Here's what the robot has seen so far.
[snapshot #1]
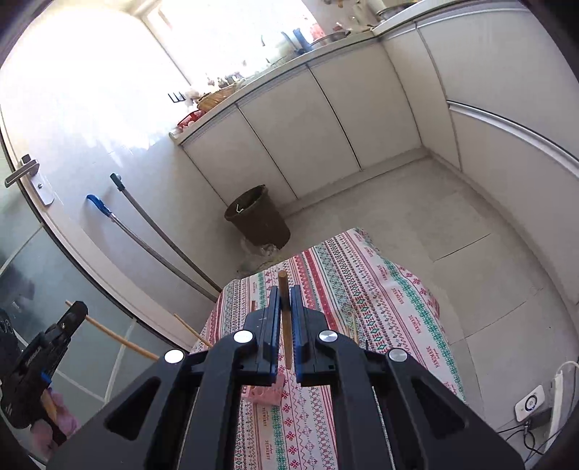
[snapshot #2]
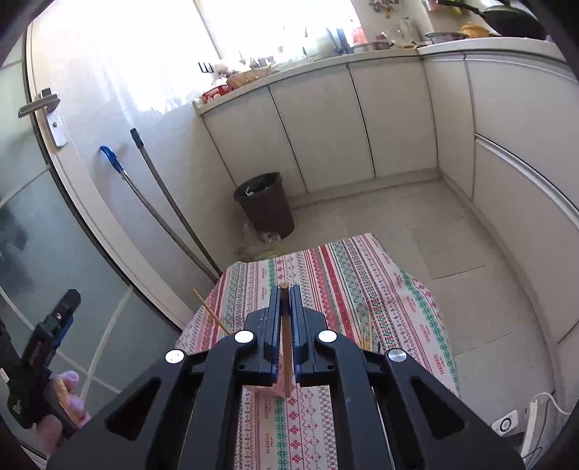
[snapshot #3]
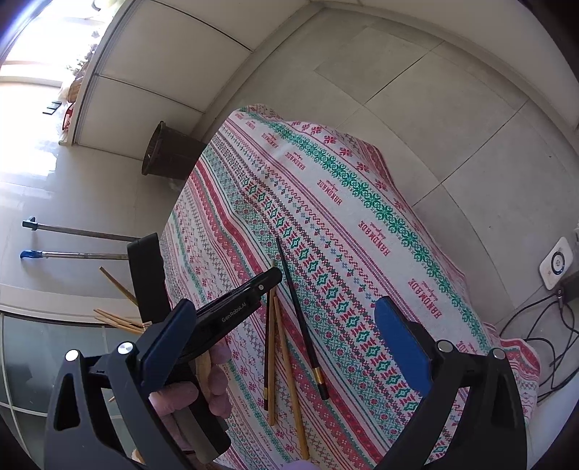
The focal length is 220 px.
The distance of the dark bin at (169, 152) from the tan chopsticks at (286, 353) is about 91.5 cm.
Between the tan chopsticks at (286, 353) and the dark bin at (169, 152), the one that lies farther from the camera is the dark bin.
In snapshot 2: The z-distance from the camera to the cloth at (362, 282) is 46.9 cm.
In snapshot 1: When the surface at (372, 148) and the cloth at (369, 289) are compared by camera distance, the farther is the surface at (372, 148).
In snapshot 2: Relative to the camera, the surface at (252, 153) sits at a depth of 116.1 cm.
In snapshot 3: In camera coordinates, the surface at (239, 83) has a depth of 90.6 cm.
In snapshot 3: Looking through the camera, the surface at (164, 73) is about 68.8 cm away.
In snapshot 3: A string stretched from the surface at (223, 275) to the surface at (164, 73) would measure 98.2 cm.
